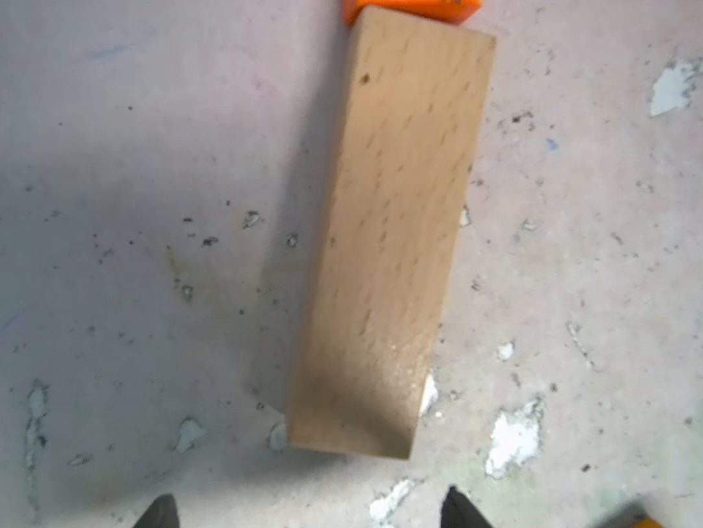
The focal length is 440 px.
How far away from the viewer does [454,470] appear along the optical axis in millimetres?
121

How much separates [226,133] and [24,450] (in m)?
0.084

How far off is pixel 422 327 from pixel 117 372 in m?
0.071

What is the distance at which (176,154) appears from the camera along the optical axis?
9.4 cm

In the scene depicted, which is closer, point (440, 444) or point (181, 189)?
point (181, 189)

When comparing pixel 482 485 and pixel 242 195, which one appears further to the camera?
pixel 482 485

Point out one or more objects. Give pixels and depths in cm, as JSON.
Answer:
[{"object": "bare tan bar", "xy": [388, 240], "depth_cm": 9.3}]

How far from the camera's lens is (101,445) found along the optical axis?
0.332 feet

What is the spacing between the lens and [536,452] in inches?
4.92

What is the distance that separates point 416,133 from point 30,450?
0.112 meters

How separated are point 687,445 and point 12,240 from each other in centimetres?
18.2

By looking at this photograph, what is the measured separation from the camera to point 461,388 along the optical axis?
0.386 ft

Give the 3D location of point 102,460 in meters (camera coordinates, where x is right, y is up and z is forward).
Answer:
(-0.061, -0.044, 0.102)

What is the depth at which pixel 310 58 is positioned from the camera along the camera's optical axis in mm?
96

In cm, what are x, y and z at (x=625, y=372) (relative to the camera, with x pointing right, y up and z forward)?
(7.3, -2.7, 12.6)

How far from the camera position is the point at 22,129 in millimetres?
87

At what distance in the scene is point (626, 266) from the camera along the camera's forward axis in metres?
0.121

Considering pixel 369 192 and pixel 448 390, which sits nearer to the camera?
pixel 369 192
